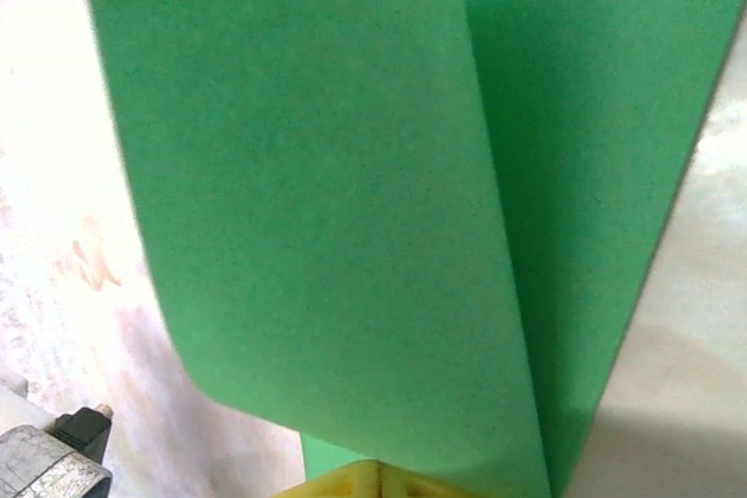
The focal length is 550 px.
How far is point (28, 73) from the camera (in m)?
0.183
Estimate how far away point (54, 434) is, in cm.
12.4
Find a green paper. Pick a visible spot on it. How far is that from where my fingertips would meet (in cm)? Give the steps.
Where the fingertips would meet: pixel (386, 488), depth ≈ 9.3 cm
Green paper: pixel (294, 86), depth ≈ 5.1 cm
Forward = object depth − fingertip depth = 5.1 − 9.3 = -4.2 cm
Right of the fingertips ≈ -0.9 cm
Down from the fingertips ≈ -5.3 cm
Straight-line distance = √(forward² + right² + down²) = √((-4.2)² + (-0.9)² + (-5.3)²) = 6.8 cm
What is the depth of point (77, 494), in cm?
10.8
